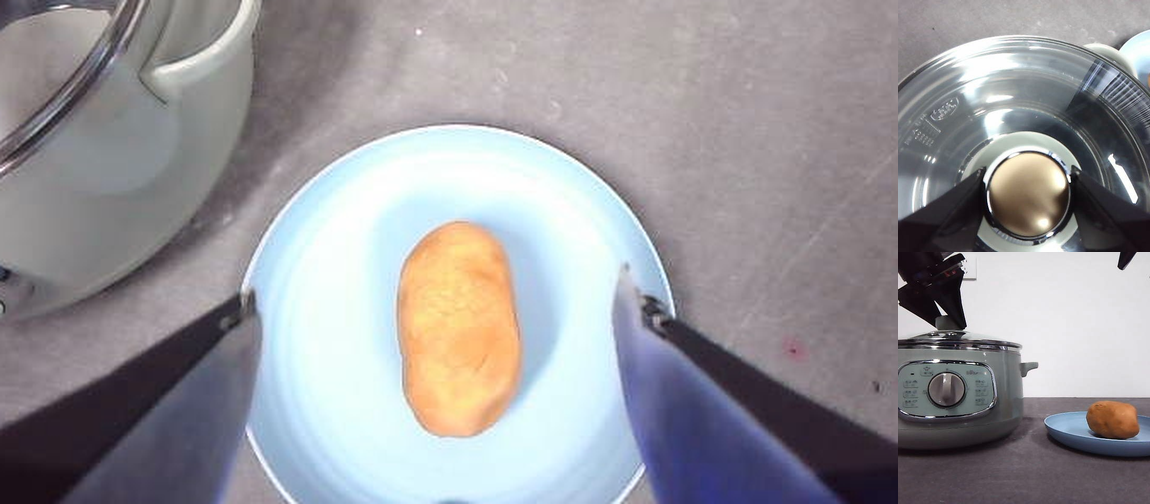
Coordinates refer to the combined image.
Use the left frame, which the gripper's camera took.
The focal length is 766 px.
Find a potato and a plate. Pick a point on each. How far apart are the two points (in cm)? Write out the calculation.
Potato: pixel (461, 329), depth ≈ 31.0 cm
Plate: pixel (325, 317), depth ≈ 36.8 cm
Gap in the image plane ≈ 6.3 cm
Depth gap = 36.8 - 31.0 = 5.8 cm
Distance = √(gap in the image plane² + depth gap²) = √(6.3² + 5.8²) = 8.6 cm
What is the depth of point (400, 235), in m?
0.38
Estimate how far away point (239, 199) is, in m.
0.40
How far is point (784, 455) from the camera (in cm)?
8.1
